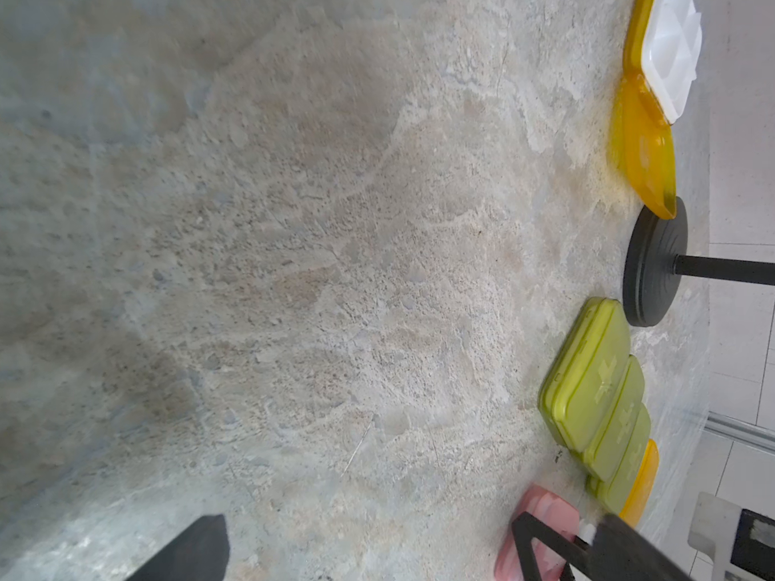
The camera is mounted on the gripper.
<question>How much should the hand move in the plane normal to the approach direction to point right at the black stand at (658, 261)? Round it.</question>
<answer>21 centimetres to the right, then 2 centimetres down</answer>
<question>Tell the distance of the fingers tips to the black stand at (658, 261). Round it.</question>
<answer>around 32 centimetres</answer>
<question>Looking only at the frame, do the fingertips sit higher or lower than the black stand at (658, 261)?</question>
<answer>lower</answer>
